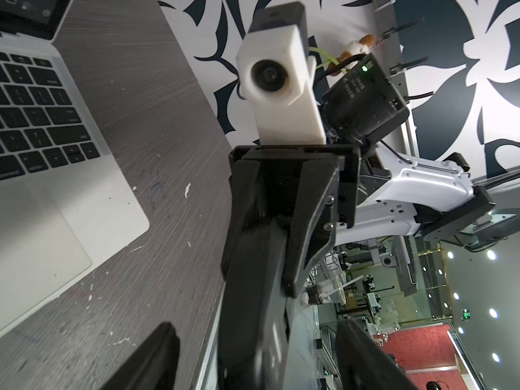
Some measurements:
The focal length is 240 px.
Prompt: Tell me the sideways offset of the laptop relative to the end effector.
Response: left: 18.7 centimetres

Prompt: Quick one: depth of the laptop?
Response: 19.3 centimetres

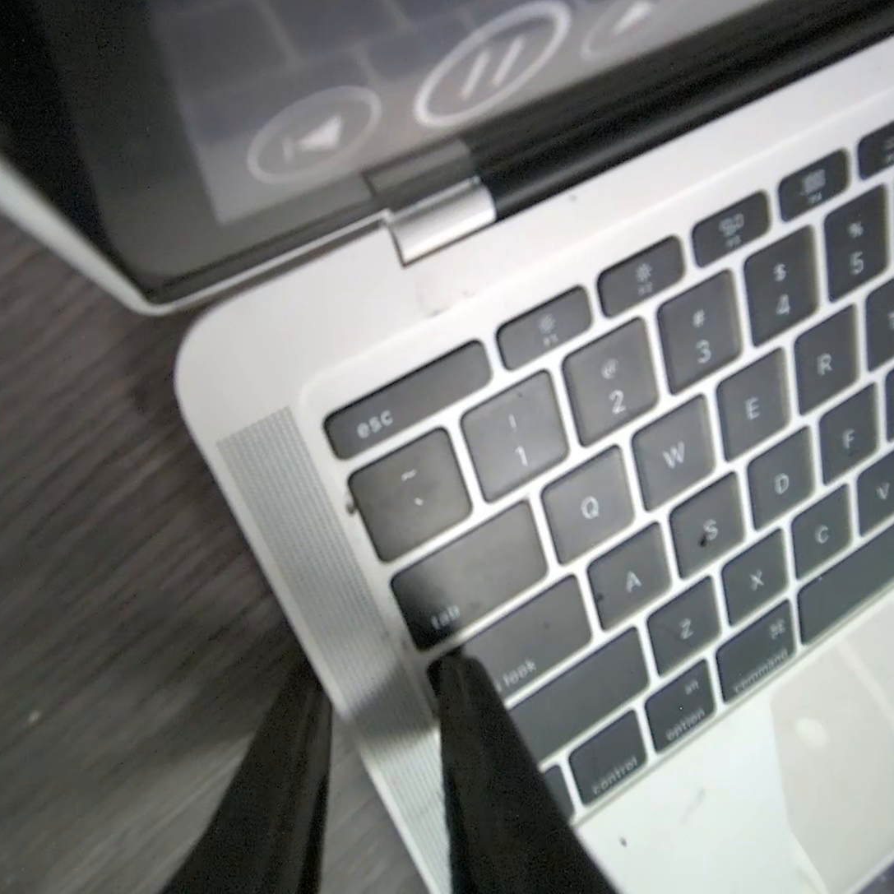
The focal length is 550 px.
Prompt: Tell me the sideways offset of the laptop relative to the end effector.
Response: right: 4.4 centimetres

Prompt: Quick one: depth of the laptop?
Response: 8.8 centimetres

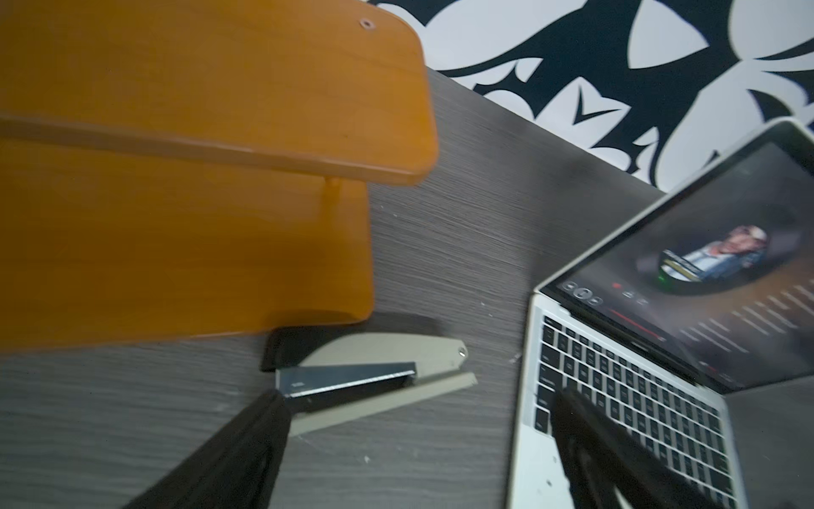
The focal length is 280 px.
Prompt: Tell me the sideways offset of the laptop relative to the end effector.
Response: right: 26.8 centimetres

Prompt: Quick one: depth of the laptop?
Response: 29.4 centimetres

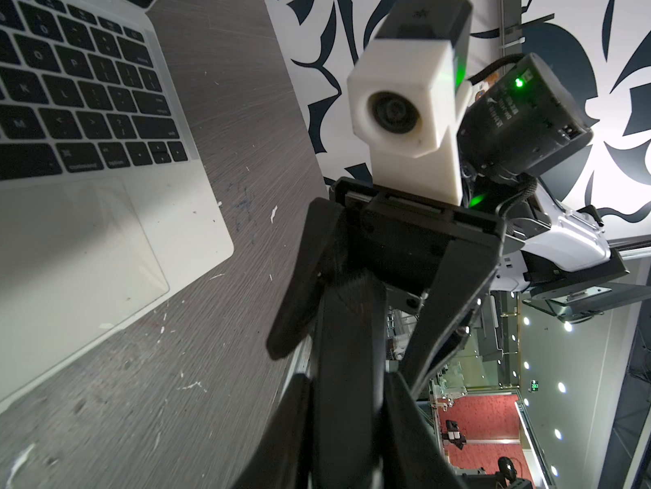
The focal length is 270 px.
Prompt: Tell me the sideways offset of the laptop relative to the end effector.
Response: left: 15.9 centimetres

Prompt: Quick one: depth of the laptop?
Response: 16.8 centimetres

